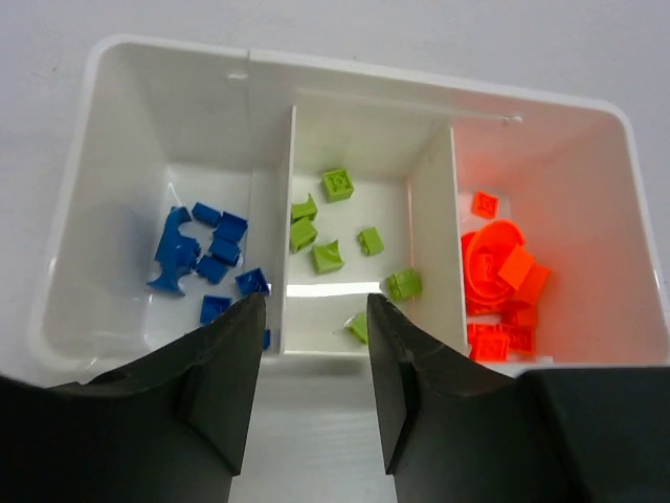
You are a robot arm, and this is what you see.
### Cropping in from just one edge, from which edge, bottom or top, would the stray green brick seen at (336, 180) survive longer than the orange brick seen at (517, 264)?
bottom

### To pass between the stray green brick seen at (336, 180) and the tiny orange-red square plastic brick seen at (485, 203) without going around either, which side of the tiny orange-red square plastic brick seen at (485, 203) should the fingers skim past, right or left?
left

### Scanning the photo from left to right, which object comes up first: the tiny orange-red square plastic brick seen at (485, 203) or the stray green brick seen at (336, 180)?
the stray green brick

